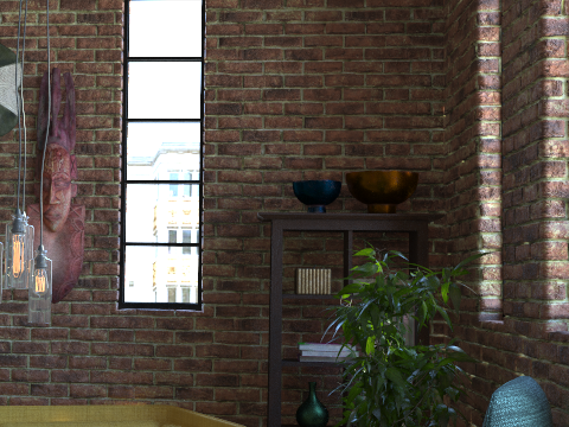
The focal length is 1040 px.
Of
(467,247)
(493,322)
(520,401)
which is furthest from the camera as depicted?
(467,247)

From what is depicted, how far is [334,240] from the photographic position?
200 inches

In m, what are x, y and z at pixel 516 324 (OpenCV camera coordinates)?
(0.80, 0.39, 3.81)

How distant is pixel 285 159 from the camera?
5.10 metres

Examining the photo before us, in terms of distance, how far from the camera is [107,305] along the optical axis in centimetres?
501

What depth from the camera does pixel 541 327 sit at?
11.5 ft

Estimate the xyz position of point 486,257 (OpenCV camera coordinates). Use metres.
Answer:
(0.81, 0.18, 4.43)

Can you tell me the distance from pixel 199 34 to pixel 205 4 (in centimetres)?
17

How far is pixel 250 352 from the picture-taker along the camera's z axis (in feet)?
16.5

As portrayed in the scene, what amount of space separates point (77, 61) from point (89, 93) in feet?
0.57

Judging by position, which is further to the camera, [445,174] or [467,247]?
[445,174]

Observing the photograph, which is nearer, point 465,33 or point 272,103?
point 465,33

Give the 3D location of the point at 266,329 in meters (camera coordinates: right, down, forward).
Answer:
(-0.09, 0.55, 5.04)

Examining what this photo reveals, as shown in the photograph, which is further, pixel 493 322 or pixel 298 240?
pixel 298 240

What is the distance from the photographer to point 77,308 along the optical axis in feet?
16.4

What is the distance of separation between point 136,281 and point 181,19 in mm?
1339

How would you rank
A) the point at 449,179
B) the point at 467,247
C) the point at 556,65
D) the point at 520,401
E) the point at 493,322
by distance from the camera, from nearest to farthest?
the point at 520,401
the point at 556,65
the point at 493,322
the point at 467,247
the point at 449,179

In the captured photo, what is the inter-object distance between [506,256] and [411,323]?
3.11 feet

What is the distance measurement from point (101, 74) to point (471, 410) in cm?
233

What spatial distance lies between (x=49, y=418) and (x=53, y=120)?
1416 millimetres

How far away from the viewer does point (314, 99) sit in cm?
512

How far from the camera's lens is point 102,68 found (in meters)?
5.09

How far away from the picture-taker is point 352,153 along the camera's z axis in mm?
5115
